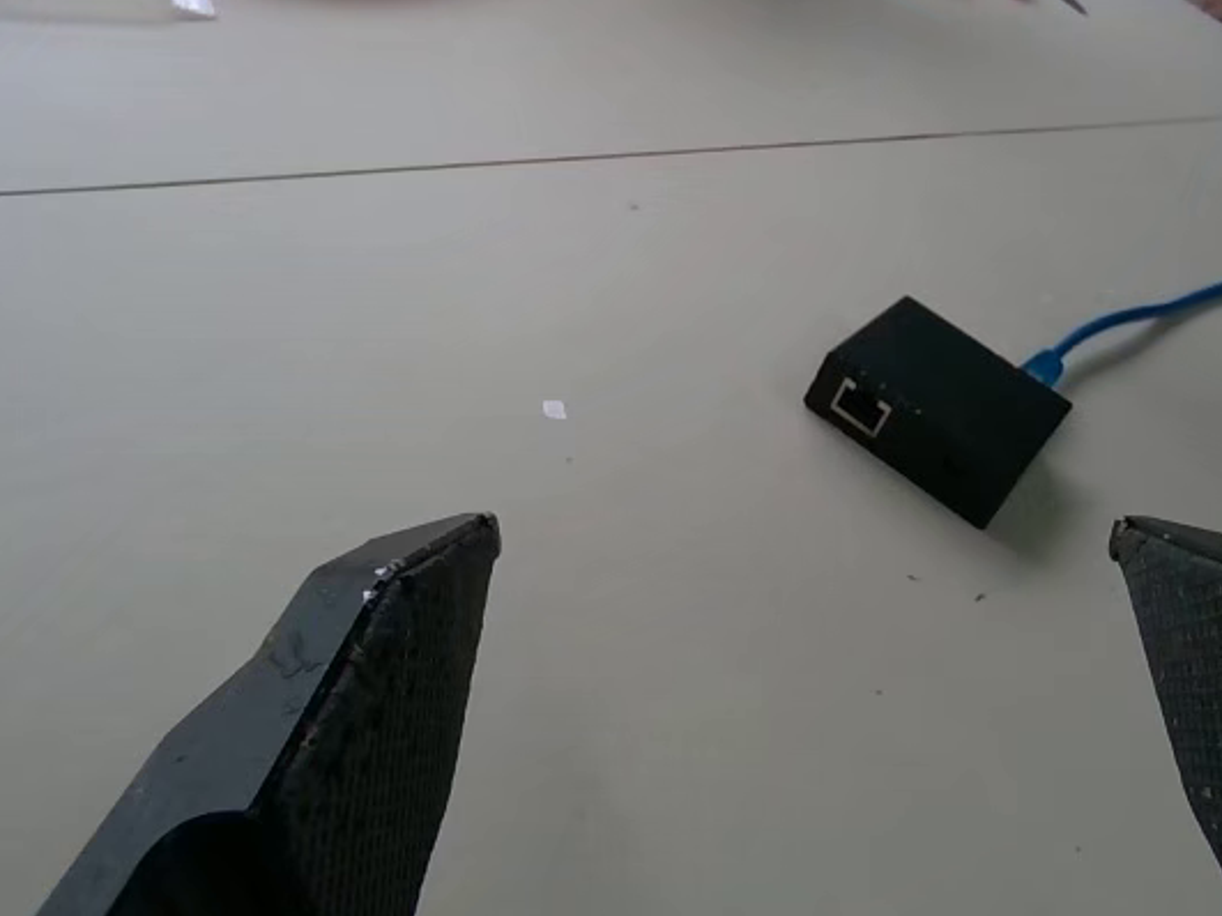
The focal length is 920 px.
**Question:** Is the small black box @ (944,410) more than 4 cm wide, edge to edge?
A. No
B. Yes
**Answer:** B

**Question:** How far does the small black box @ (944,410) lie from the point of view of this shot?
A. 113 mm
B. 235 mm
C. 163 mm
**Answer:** B

